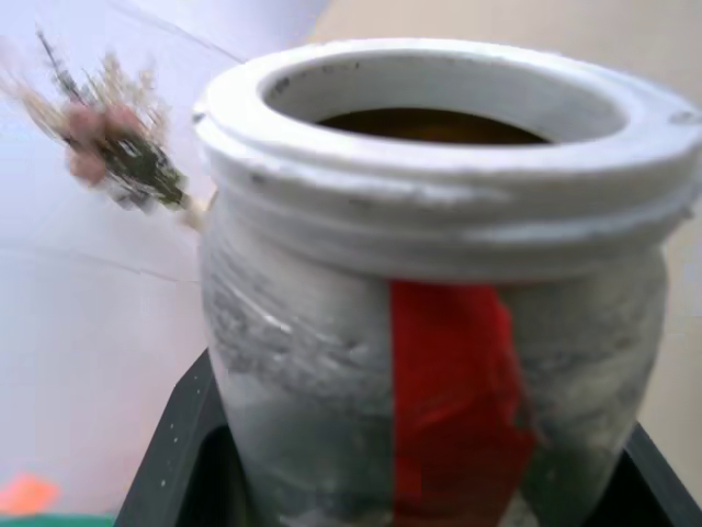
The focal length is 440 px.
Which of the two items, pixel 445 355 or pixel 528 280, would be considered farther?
pixel 528 280

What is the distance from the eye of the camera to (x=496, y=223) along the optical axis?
70 mm

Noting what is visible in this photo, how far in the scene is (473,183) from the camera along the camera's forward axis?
6.9 centimetres

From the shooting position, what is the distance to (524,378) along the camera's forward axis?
2.02 inches

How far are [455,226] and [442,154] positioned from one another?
13 millimetres

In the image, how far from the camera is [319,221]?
7.5 cm

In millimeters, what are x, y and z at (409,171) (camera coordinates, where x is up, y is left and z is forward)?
(15, -9, 70)

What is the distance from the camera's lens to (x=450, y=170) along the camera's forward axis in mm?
69

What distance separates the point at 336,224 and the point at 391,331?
0.026 metres

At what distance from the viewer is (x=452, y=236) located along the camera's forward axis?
0.068 meters

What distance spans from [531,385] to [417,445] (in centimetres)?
1.5

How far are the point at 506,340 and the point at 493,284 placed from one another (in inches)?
0.44

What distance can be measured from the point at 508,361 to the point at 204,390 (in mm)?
41

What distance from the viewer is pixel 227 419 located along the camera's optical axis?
5.9 cm

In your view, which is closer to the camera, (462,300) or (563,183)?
(462,300)

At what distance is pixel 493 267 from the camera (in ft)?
0.226

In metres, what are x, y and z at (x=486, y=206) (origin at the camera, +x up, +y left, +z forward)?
(0.009, -0.022, 0.070)

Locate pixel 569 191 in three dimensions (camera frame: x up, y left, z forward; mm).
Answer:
(14, -42, 82)

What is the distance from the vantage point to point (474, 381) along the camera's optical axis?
0.048 metres

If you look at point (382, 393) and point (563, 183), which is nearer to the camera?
point (382, 393)
